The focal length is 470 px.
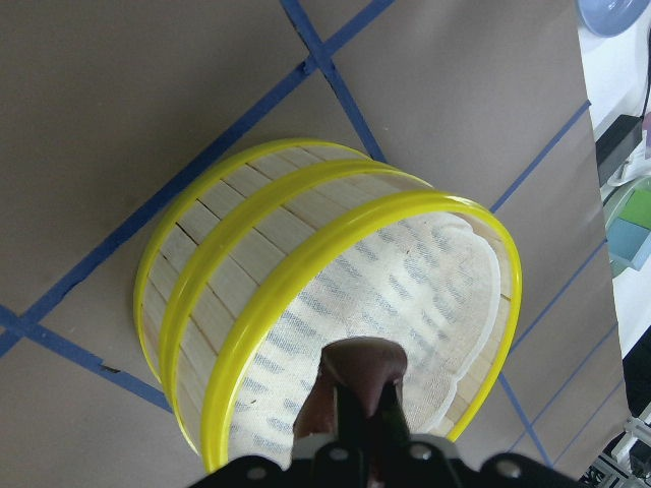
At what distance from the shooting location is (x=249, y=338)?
20.2 cm

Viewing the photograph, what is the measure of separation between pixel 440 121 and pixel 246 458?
0.330m

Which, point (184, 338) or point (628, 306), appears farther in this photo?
point (628, 306)

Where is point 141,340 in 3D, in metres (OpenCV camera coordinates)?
(-0.116, 0.060, 0.289)

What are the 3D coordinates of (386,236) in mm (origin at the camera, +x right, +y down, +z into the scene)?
(32, -4, 272)

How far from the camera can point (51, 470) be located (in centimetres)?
30.9

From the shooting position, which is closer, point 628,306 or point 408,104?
point 408,104

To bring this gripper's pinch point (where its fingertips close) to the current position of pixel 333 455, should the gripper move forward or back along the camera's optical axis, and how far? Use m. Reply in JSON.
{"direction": "back", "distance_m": 0.049}

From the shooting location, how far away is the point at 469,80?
1.253 feet

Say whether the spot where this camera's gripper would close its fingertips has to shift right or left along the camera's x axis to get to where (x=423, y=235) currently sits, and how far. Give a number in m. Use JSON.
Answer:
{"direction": "right", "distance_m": 0.045}

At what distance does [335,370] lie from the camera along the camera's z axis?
156 mm

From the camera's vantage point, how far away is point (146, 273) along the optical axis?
0.274m

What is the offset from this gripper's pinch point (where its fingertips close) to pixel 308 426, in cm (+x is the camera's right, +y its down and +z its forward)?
(-1.9, 0.5, 0.2)

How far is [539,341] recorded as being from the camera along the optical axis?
0.654m

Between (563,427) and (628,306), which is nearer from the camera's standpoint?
(563,427)

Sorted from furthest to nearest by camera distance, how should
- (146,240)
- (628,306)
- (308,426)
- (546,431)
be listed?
1. (628,306)
2. (546,431)
3. (146,240)
4. (308,426)

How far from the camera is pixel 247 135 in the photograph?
29.2cm

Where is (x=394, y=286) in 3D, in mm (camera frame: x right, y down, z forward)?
(40, 27, 296)

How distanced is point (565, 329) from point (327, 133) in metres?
0.541

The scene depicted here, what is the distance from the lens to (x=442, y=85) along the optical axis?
0.368 metres

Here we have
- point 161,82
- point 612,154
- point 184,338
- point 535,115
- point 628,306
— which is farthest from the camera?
point 628,306

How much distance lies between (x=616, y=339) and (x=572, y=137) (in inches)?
19.80

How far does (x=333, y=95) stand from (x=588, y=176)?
1.247 feet

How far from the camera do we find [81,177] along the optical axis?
25.0 centimetres

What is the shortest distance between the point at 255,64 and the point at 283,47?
0.021 m

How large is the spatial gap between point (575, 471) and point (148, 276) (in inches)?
43.27

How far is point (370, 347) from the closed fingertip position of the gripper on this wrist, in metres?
0.023
